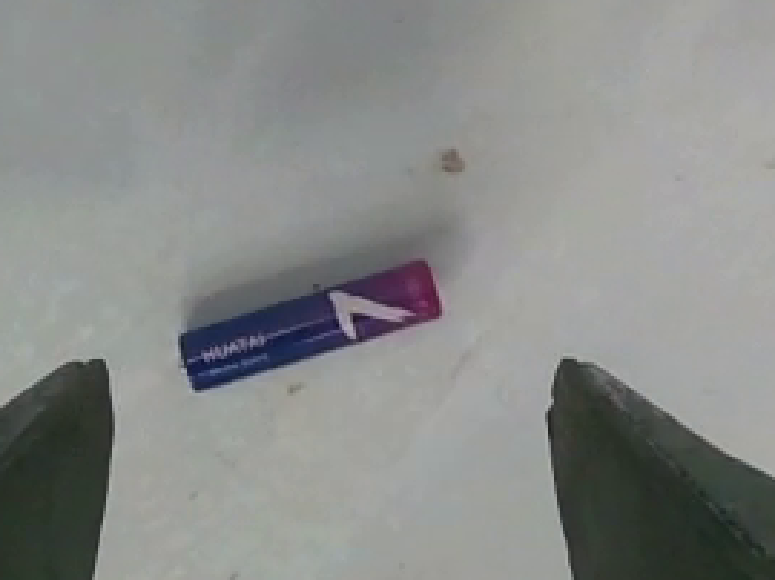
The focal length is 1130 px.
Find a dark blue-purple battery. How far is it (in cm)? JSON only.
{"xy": [377, 305], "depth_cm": 18.2}
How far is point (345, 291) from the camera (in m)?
0.18
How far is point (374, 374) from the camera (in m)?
0.20
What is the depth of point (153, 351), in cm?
18.9
